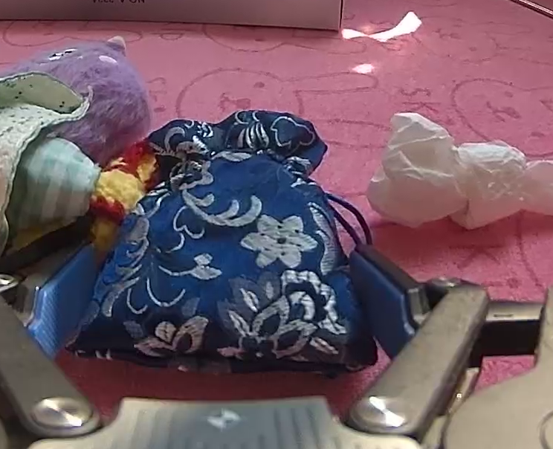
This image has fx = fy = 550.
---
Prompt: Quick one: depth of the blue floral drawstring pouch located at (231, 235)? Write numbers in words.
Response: thirteen centimetres

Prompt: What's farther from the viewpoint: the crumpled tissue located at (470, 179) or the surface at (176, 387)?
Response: the crumpled tissue located at (470, 179)

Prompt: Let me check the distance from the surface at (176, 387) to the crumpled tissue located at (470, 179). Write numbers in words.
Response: twelve centimetres

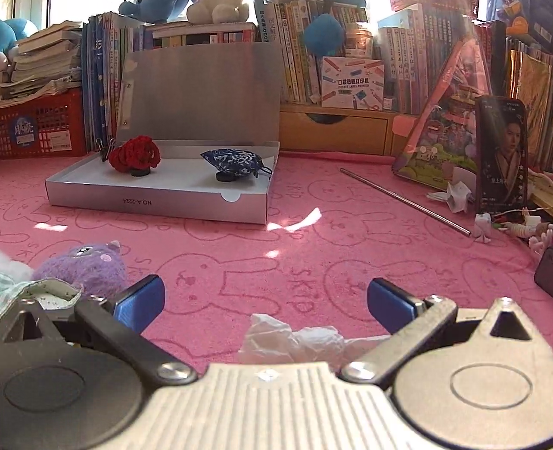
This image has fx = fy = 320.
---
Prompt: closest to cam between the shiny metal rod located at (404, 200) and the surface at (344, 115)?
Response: the shiny metal rod located at (404, 200)

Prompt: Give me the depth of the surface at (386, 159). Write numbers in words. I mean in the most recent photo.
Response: fifty-five centimetres

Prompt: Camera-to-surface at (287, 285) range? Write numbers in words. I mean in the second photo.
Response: twenty-six centimetres

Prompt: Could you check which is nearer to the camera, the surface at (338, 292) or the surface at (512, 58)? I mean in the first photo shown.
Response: the surface at (338, 292)

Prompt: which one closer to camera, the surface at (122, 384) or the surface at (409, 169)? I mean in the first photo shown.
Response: the surface at (122, 384)

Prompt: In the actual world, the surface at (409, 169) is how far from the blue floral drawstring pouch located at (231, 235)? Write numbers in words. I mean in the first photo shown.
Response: eight centimetres

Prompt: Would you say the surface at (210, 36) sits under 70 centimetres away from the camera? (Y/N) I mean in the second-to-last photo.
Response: Y

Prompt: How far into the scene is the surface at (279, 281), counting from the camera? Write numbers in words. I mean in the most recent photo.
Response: twenty-six centimetres

